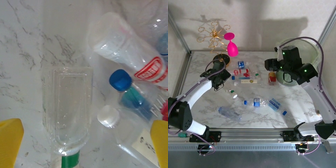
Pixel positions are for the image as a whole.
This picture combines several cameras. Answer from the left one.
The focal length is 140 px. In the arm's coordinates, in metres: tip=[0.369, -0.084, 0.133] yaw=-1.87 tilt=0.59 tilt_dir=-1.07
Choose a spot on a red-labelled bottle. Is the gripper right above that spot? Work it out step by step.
Red-labelled bottle: pixel (138, 59)
Going straight down, the gripper lands at: (53, 95)
Error right in the picture ≈ 0.110 m
Error up in the picture ≈ 0.054 m
Picture right, in the arm's axes = (cos(yaw), sin(yaw)) = (cos(-1.87), sin(-1.87)) = (-0.295, -0.956)
Picture up, in the arm's axes = (-sin(yaw), cos(yaw)) = (0.956, -0.295)
Move = error right * picture right + error up * picture up = 0.110 * (-0.295, -0.956) + 0.054 * (0.956, -0.295) = (0.019, -0.121) m
Goal = tip + move = (0.369, -0.084) + (0.019, -0.121) = (0.388, -0.205) m
Distance to move = sqrt(0.019^2 + (-0.121)^2) = 0.122 m
Lined up (within 0.02 m)? 0.122 >= 0.02, so no
